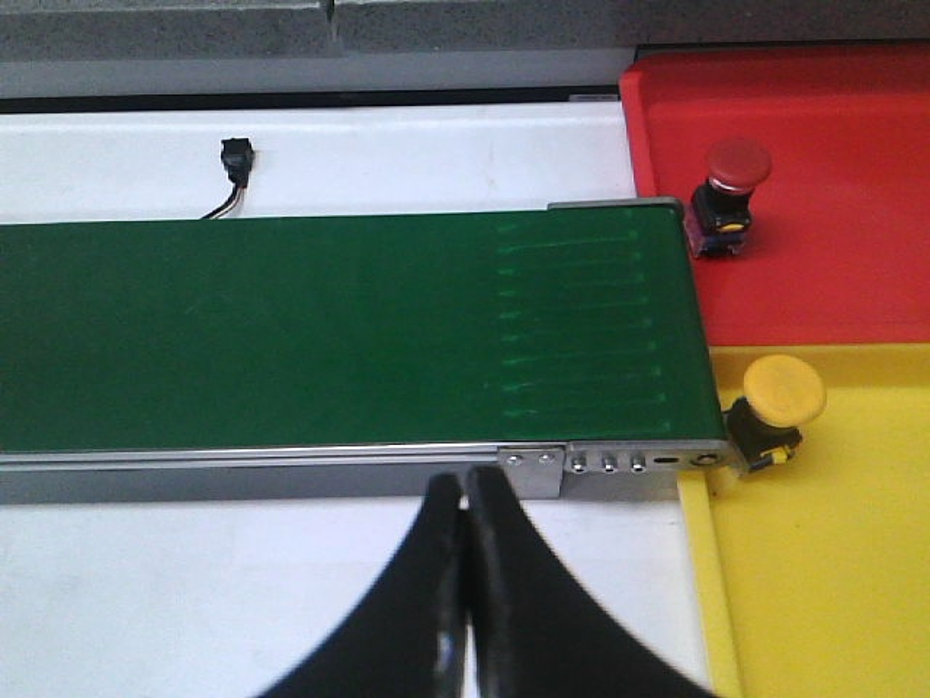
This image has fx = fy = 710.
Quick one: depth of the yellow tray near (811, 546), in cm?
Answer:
~37.7 centimetres.
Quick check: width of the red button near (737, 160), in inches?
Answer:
~1.4 inches.
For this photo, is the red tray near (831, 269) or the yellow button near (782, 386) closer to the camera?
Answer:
The yellow button.
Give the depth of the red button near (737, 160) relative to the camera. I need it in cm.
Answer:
~42.2 centimetres.
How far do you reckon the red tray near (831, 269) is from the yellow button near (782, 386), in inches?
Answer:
~6.6 inches.
